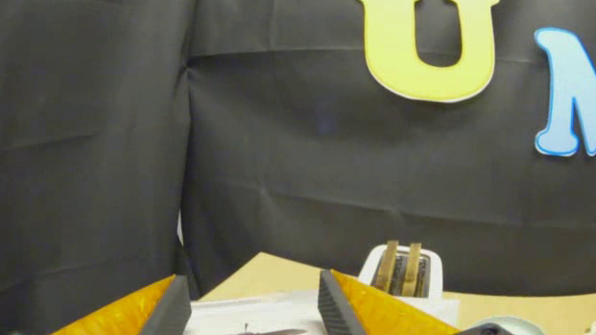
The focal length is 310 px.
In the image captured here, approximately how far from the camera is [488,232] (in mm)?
613

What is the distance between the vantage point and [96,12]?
1.807 ft

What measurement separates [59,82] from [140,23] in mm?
301

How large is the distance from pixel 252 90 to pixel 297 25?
0.236 m

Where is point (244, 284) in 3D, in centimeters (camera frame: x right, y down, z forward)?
(-11.7, 31.7, 66.8)

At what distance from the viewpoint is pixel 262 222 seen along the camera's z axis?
84.7cm

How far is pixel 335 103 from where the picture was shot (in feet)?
2.354

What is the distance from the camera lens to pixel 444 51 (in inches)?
23.65

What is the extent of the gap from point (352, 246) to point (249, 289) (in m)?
0.285

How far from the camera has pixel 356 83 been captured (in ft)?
2.260

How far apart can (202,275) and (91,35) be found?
94.1cm

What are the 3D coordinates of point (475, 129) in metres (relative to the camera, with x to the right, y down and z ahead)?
(0.400, -0.087, 0.595)

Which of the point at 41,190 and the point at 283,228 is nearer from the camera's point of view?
the point at 41,190

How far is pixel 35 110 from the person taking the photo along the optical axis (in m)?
0.487

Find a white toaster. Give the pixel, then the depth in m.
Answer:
[401,270], 0.452 m

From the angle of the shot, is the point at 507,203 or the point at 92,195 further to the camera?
the point at 92,195

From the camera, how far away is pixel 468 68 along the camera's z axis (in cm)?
57.4

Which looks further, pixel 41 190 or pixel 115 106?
pixel 115 106
